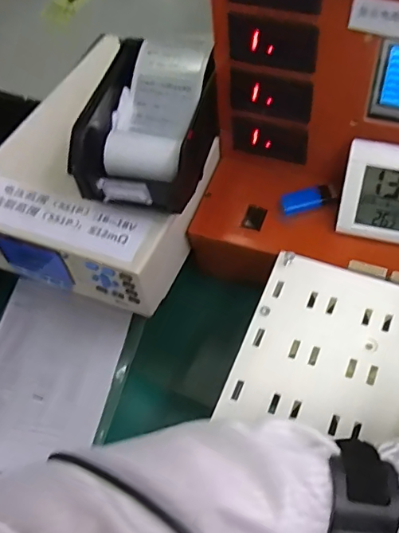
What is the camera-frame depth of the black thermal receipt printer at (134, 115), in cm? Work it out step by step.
Edges: (143, 40), (143, 208)
Physical size across the view ≈ 16.3 cm
Size in pixels = 208 - 40 = 168 px
Focal length ≈ 510 px
Distance from the camera = focal length * physical size / size in pixels = 510 * 16.3 / 168 = 49.5 cm
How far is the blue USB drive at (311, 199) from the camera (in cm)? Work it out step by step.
Edges: (279, 208), (334, 192)
Physical size across the view ≈ 5.7 cm
Size in pixels = sqrt((334 - 279)^2 + (208 - 192)^2) = 57 px
Distance from the camera = focal length * physical size / size in pixels = 510 * 5.7 / 57 = 51.0 cm
